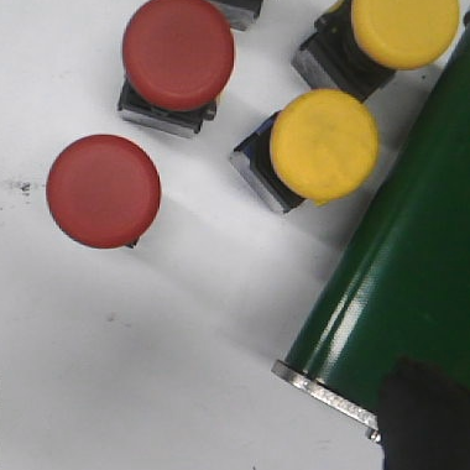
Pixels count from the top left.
Q1. In the end effector's frame, what is the left/right and up/down move toward the red button at column 178, row 46?
A1. 0.2 cm to the left / 6.9 cm up

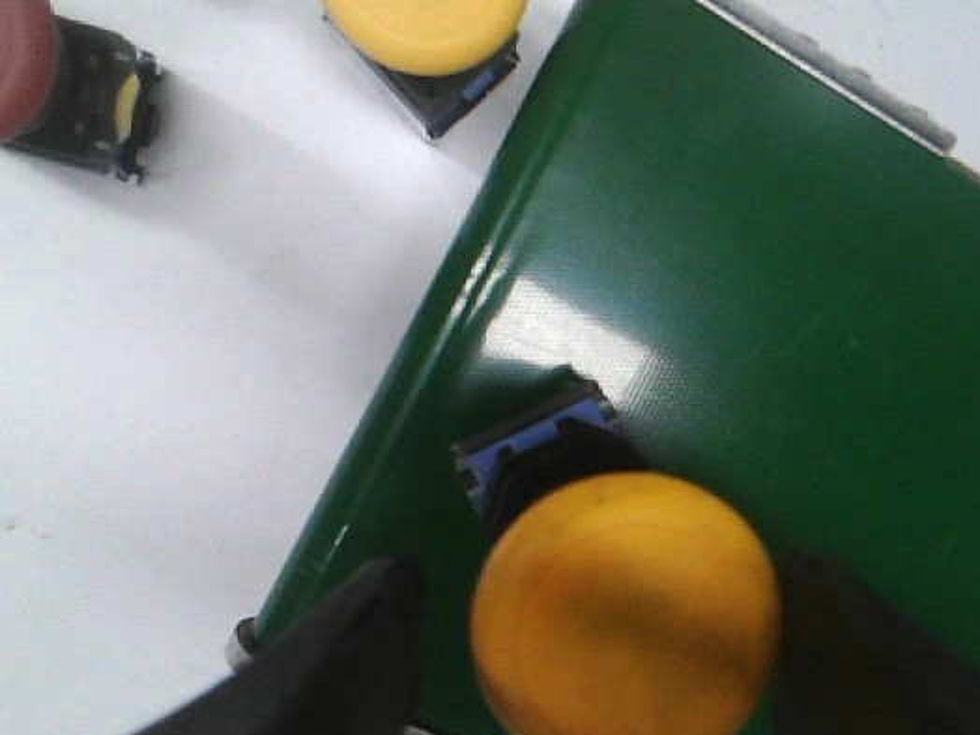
Q2. In the end effector's frame, what is the left/right and up/down move toward the yellow button at column 408, row 36?
A2. 3.2 cm to the left / 7.6 cm up

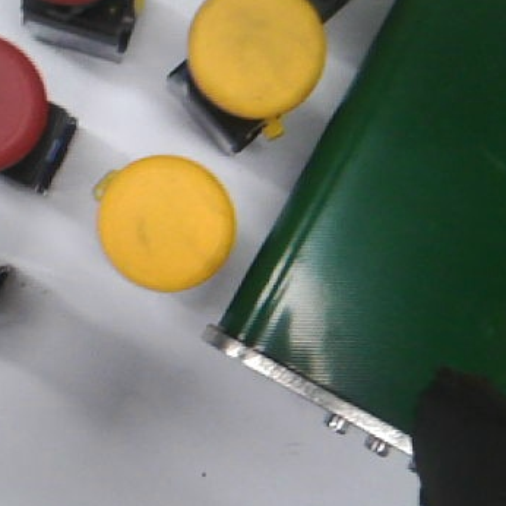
Q3. In the end effector's frame, what is the left/right and up/down move toward the yellow button at column 256, row 32?
A3. 2.1 cm to the right / 6.1 cm up

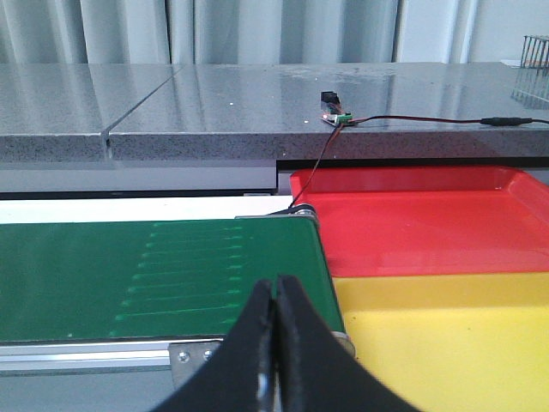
Q4. In the end effector's frame, what is the left/right and up/down move toward the yellow tray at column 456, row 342?
A4. 14.5 cm to the right / 15.6 cm down

